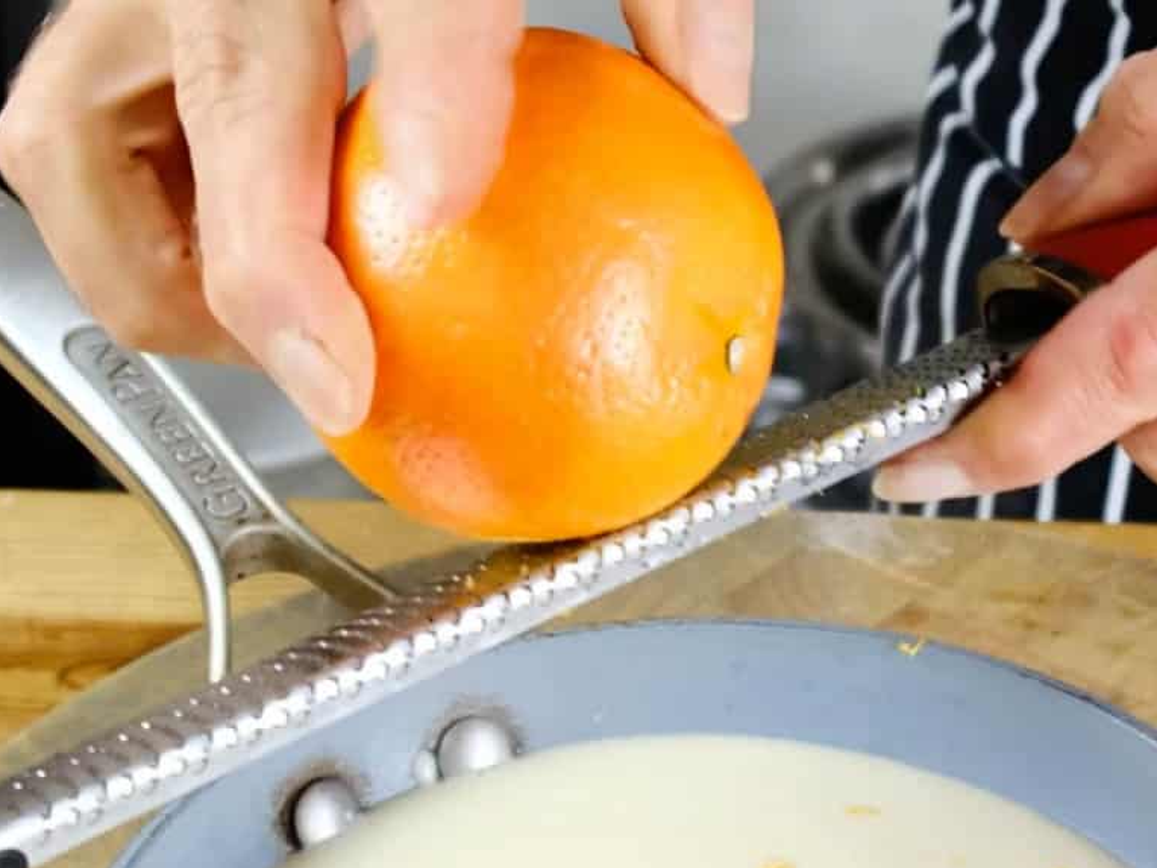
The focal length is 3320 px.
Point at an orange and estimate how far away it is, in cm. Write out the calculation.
Location: (563, 307)
Endpoints: (451, 530), (670, 82)
Size in pixels = √((670 - 451)² + (530 - 82)²) = 499 px
Actual size ≈ 7.5 cm
Depth = focal length × actual size / size in pixels = 3320 × 7.5 / 499 = 49.9 cm
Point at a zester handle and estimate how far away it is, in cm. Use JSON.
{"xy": [1145, 225], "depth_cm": 64.4}
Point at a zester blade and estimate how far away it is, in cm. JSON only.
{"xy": [445, 628], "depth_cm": 54.0}
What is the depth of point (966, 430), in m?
0.60
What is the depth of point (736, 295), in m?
0.50
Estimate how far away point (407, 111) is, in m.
0.47
